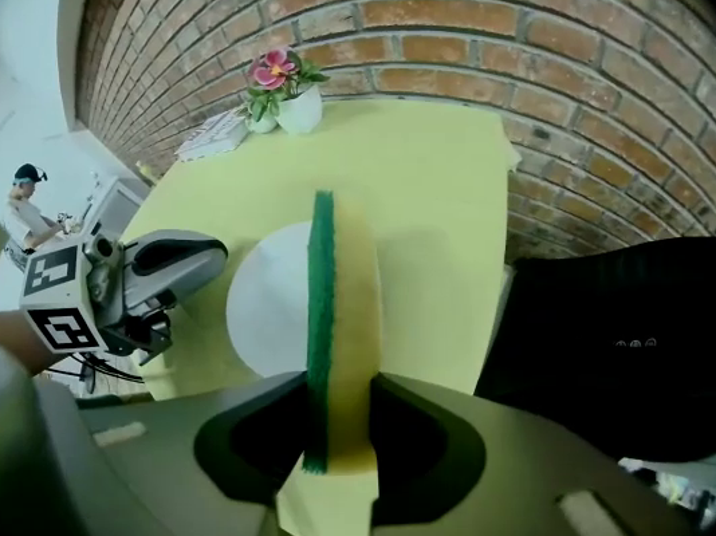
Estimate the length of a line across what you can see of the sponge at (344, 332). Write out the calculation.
Real size: about 3.5 cm
Endpoints: (309, 332), (380, 334)
Size in the image = sqrt((380 - 309)^2 + (334 - 332)^2) = 71 px
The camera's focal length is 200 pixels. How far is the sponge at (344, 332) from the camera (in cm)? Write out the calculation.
Distance from the camera = focal length * real size / size in the image = 200 * 3.5 / 71 = 9.9 cm
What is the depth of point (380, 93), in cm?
30.6
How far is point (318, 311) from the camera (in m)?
0.098
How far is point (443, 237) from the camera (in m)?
0.178
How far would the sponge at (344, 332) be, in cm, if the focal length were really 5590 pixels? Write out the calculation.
Distance from the camera = focal length * real size / size in the image = 5590 * 3.5 / 71 = 275.6 cm
